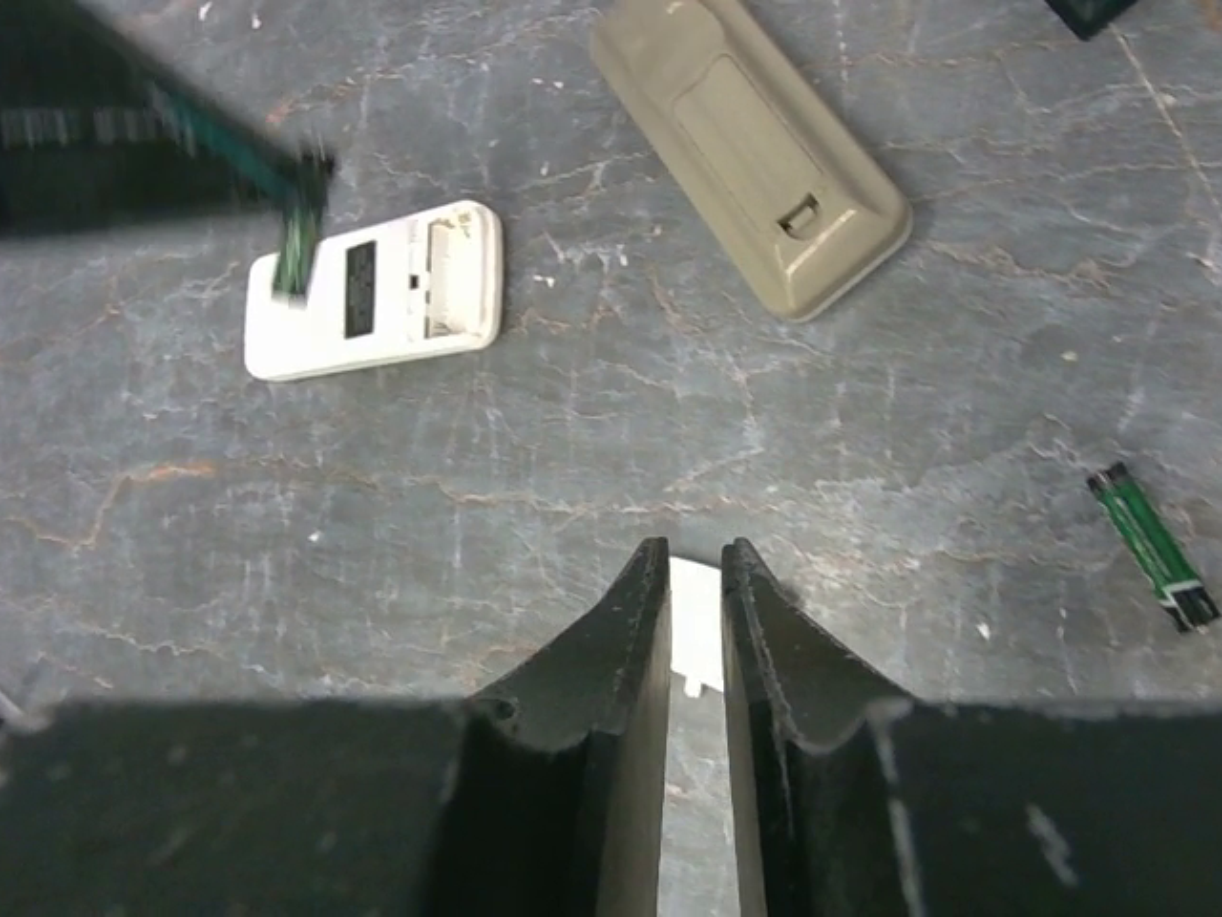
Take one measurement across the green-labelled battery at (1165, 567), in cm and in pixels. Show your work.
Actual span ≈ 4.2 cm
Endpoints: (1105, 469), (1201, 625)
Span in the image = √((1201 − 1105)² + (625 − 469)²) = 183 px
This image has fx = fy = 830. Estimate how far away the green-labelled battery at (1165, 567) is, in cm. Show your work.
Depth = focal length × actual span ÷ span in the image = 830 × 4.2 ÷ 183 = 19.0 cm
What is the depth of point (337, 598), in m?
0.335
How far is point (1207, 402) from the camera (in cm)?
20.0
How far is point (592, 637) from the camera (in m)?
0.097
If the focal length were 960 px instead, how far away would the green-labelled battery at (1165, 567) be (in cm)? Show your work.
Depth = focal length × actual span ÷ span in the image = 960 × 4.2 ÷ 183 = 22.0 cm
